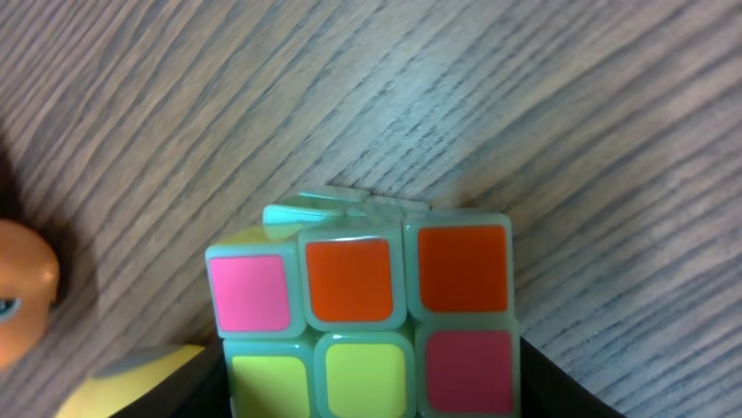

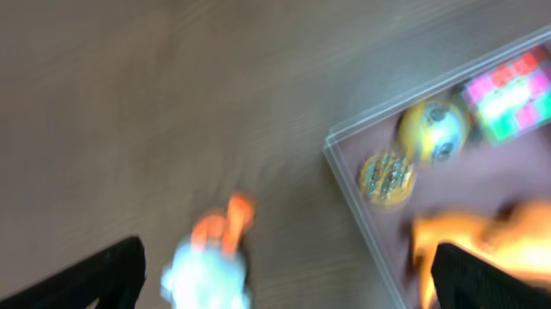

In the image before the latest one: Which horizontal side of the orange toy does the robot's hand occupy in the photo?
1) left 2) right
2) right
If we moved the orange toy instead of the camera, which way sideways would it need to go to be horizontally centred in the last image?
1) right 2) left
2) left
